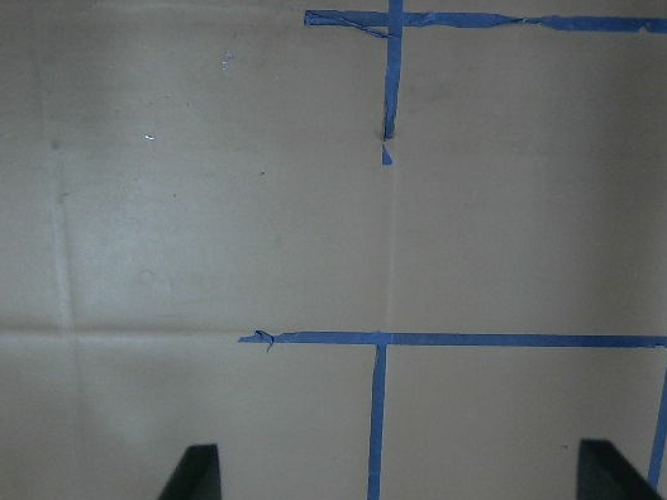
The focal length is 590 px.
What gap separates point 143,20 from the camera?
414mm

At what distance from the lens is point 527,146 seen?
43.4 centimetres

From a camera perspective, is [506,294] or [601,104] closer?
[601,104]

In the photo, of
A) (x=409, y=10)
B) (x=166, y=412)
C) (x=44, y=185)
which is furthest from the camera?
(x=166, y=412)

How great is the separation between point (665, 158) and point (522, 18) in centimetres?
15.2

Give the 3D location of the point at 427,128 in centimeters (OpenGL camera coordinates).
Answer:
(6.9, 9.0, -43.1)

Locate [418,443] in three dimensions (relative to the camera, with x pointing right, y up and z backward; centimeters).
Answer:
(7.2, -16.4, -49.7)

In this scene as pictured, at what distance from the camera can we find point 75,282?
1.522ft

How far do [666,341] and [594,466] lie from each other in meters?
0.40

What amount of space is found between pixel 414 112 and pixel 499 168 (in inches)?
3.04

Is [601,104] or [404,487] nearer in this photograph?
[601,104]

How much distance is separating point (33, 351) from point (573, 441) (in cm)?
45.2

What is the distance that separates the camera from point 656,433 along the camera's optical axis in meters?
0.49

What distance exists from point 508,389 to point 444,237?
5.57 inches

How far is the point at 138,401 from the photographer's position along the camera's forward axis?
490 millimetres

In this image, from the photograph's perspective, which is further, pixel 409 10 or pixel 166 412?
pixel 166 412

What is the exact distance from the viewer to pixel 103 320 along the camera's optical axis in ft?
1.55

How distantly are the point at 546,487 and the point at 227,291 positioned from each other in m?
0.32

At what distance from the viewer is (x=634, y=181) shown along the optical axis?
1.441 ft

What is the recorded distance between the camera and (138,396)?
1.603 feet

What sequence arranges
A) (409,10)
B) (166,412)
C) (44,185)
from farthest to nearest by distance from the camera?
(166,412) → (44,185) → (409,10)

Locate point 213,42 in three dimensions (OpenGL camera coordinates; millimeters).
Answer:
(-85, 147, -417)

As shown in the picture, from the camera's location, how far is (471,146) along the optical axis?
43.4 cm
